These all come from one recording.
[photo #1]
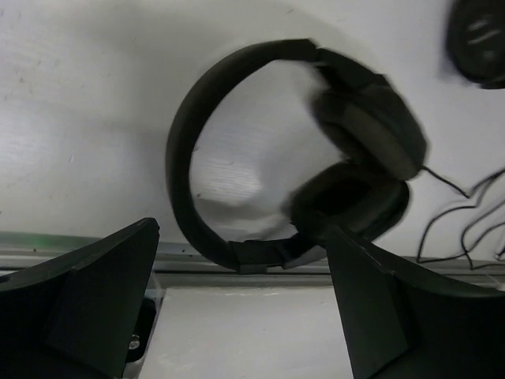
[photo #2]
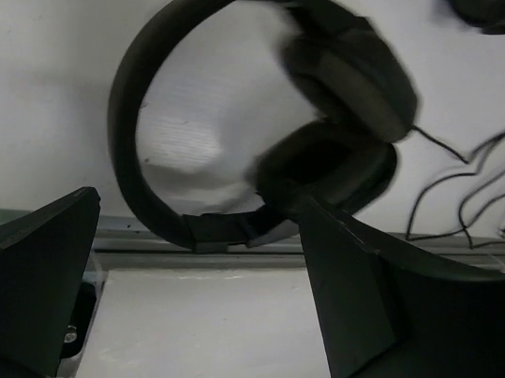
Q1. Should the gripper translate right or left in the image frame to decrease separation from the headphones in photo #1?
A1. right

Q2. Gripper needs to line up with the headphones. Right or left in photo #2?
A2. right

